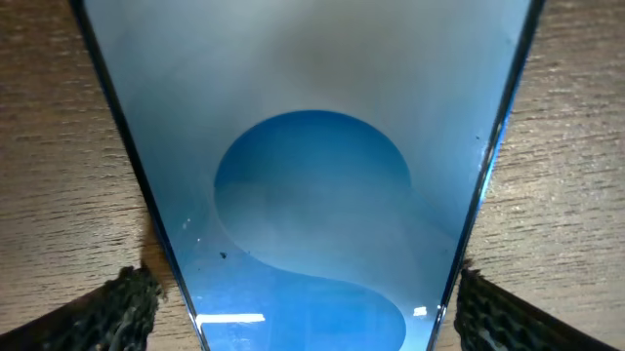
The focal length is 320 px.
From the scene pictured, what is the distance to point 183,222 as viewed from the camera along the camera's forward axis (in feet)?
0.28

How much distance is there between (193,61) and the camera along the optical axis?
0.06 m

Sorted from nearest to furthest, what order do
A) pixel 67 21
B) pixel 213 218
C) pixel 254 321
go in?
1. pixel 67 21
2. pixel 213 218
3. pixel 254 321

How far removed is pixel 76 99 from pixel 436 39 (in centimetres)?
7.8

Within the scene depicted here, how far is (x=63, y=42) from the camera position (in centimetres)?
6.3

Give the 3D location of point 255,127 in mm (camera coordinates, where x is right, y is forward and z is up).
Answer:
(-13, 71, 11)

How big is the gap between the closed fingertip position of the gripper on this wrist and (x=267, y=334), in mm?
29

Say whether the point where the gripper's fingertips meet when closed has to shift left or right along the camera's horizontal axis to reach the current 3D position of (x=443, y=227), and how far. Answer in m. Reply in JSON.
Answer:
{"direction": "right", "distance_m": 0.037}

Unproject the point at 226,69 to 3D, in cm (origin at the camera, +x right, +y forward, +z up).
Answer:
(-1.8, 6.5, 2.2)

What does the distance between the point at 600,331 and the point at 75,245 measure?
0.18 metres

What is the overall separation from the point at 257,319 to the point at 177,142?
6.5cm

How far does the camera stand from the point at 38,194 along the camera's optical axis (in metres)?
0.08

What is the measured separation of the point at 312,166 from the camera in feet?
0.25

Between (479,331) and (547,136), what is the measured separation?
5.3 cm

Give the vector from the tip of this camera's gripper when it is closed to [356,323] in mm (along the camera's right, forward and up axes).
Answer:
(16, 10, -16)

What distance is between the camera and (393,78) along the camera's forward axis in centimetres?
6.7

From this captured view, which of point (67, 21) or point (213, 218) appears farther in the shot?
point (213, 218)

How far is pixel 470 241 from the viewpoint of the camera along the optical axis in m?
0.09

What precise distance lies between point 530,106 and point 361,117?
38 mm

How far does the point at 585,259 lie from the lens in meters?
0.10

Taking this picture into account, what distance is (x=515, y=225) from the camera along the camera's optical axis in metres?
0.09

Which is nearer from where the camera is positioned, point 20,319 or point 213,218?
point 213,218

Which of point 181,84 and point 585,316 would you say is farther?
point 585,316

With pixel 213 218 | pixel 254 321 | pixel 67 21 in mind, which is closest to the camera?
pixel 67 21

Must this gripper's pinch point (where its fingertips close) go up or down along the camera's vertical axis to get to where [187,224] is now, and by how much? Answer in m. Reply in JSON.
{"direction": "up", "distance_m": 0.021}

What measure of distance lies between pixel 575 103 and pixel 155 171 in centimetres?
9.9

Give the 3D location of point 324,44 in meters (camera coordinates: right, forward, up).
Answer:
(0.002, 0.063, 0.026)
